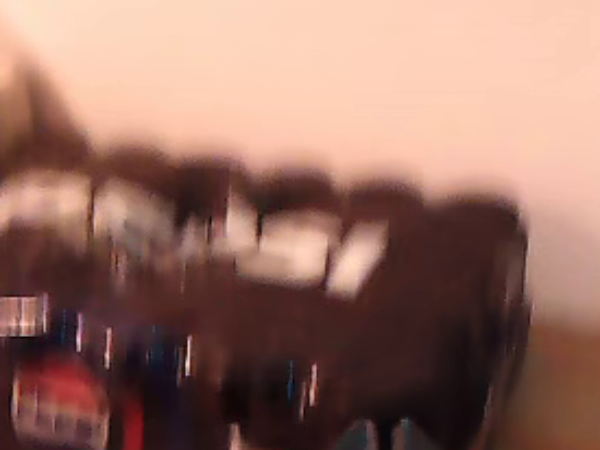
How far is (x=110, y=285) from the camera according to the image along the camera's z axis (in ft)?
1.815

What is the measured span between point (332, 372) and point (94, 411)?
0.424ft

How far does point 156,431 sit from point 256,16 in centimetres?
31.9

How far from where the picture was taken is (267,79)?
2.344 ft

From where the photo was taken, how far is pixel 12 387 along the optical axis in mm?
531

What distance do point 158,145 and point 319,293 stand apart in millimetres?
288

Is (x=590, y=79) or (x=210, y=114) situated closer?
(x=590, y=79)

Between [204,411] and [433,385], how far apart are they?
0.113m

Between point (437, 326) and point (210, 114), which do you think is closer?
point (437, 326)

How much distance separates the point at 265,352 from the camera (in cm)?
48.9

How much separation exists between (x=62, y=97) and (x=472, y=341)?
42.6cm

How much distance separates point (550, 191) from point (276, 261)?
21.2 centimetres

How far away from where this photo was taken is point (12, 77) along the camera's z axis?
78.0cm

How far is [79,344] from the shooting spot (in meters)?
0.509

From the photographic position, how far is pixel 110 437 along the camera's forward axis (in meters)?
0.515

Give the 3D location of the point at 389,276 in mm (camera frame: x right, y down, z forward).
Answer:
(50, 29, 551)

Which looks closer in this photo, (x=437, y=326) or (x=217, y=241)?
(x=437, y=326)

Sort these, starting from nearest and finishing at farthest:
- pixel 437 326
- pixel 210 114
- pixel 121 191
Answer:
pixel 437 326 → pixel 121 191 → pixel 210 114

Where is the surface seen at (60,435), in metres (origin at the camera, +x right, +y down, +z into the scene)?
(-0.126, 0.111, 0.529)

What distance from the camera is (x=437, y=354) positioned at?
19.14 inches

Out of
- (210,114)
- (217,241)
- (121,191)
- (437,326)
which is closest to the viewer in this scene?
(437,326)

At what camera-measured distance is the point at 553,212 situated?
2.205 ft

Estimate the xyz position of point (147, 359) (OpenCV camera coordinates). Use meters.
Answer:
(-0.075, 0.067, 0.495)
